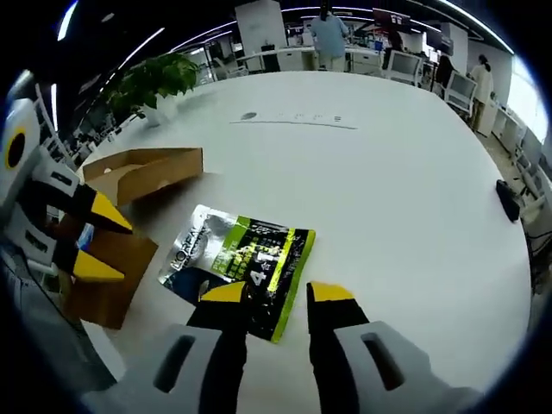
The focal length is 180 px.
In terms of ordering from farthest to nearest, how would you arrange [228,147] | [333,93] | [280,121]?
1. [333,93]
2. [280,121]
3. [228,147]

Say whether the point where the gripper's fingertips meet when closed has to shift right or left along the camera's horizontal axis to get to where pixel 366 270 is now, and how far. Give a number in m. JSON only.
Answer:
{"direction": "right", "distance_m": 0.077}

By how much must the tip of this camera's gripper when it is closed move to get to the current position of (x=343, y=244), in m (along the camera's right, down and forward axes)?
(0.058, -0.013, 0.049)

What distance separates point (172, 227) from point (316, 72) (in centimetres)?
86.6

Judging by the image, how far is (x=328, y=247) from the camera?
0.586 ft

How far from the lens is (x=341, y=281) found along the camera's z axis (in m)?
0.154

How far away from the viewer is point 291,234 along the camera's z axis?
0.192 metres

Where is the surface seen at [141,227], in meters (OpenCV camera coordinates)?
(-0.223, 0.039, 0.239)

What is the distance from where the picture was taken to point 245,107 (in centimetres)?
45.9

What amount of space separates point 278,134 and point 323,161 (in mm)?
117

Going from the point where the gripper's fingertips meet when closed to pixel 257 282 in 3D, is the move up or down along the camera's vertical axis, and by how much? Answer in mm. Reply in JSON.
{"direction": "down", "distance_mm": 21}

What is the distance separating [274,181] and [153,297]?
0.225 metres

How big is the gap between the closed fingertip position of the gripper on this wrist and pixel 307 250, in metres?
0.052

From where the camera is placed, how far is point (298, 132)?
0.322 meters

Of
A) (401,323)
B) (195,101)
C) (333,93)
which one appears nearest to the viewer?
(401,323)

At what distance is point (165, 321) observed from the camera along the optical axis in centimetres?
14.5

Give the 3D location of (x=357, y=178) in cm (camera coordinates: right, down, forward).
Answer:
(11.0, -3.5, 23.0)

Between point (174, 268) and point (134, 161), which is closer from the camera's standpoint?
point (174, 268)

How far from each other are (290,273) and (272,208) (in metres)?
0.086

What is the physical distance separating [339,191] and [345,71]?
108.18 inches

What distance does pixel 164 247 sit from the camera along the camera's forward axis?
8.20 inches

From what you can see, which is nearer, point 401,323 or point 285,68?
point 401,323

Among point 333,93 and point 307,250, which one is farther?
point 333,93

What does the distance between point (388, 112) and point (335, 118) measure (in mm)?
160

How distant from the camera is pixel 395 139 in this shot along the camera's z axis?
27.7 cm

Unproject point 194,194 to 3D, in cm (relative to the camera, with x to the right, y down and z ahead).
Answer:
(-12.7, -1.4, 26.1)

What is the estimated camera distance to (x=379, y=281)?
0.476 ft
